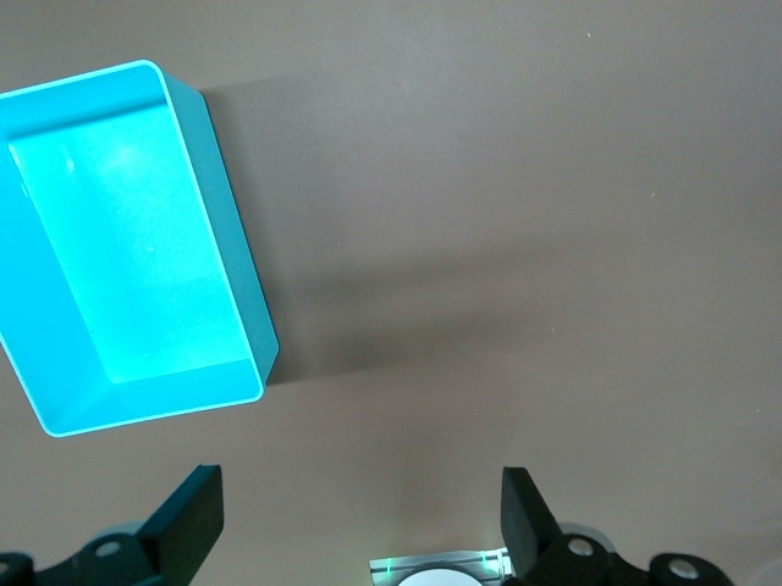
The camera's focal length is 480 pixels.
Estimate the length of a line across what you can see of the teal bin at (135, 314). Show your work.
True size ≈ 32.4 cm
Opposite edges: (74, 77), (157, 416)
Apparent size = √((157 - 74)² + (416 - 77)²) = 349 px
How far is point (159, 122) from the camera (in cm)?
49.6
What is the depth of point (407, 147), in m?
0.50
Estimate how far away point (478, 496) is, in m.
0.63
